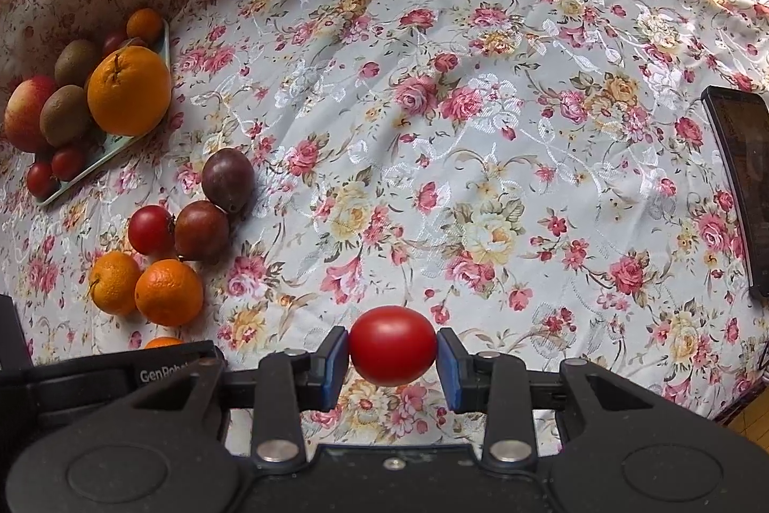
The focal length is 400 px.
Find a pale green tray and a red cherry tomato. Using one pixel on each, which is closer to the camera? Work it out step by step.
Pale green tray: at (114, 146), depth: about 26.4 cm
Red cherry tomato: at (393, 346), depth: about 12.0 cm
Compare the depths: 12.0 < 26.4
Closer: red cherry tomato
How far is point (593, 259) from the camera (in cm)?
20.7
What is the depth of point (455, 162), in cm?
22.8
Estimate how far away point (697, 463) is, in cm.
4.3
